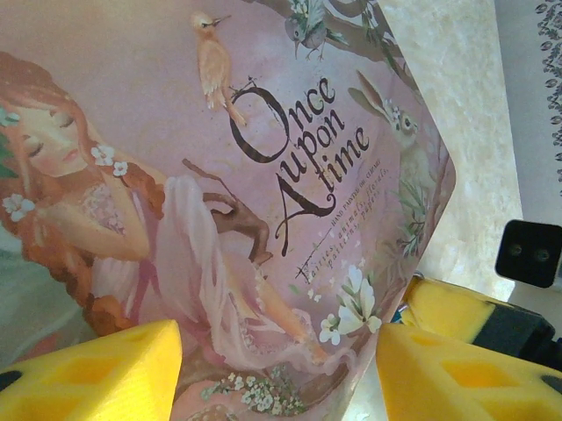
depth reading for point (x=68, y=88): 8.5 cm
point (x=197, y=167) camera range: 10.5 cm
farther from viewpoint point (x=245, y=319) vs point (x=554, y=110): point (x=554, y=110)
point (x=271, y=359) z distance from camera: 11.8 cm
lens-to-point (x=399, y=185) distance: 17.5 cm
